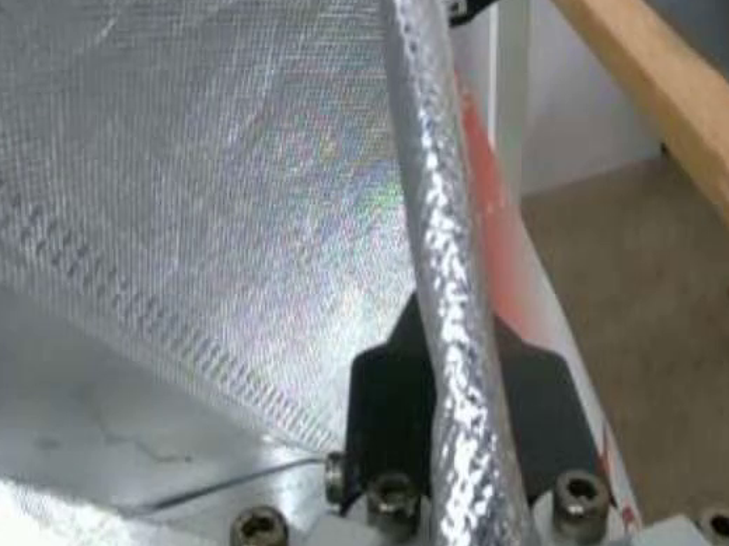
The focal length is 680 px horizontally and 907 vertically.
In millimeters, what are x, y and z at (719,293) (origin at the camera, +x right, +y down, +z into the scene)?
(668, 28, 1253)

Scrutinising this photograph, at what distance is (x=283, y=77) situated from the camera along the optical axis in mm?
197

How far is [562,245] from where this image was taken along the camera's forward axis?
4.675 ft

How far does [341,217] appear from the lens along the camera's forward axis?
7.88 inches

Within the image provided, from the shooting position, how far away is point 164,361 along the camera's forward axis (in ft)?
0.68

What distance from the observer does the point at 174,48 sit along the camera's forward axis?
0.20 m

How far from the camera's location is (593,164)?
1.55 metres

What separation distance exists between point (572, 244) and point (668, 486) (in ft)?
1.62

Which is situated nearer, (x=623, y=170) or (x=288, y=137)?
(x=288, y=137)

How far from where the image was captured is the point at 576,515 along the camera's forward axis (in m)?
0.09

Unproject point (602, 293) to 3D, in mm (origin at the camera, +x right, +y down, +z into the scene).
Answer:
(464, 30, 1312)

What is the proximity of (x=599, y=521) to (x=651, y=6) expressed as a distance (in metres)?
0.40

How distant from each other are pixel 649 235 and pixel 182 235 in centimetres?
135.2

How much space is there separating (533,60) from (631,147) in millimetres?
318

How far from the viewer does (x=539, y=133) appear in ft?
4.89

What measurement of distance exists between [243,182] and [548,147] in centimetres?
139.0

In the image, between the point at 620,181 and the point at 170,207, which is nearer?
the point at 170,207

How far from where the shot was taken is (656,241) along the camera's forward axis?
137.6 cm

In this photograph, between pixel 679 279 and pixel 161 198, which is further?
pixel 679 279

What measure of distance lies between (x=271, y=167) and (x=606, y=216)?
137.2 centimetres

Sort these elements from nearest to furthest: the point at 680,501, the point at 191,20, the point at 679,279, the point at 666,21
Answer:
the point at 191,20 → the point at 666,21 → the point at 680,501 → the point at 679,279

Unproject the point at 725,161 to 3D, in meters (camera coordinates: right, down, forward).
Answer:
(0.167, -0.039, 0.310)

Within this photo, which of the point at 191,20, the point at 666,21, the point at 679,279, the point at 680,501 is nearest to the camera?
the point at 191,20
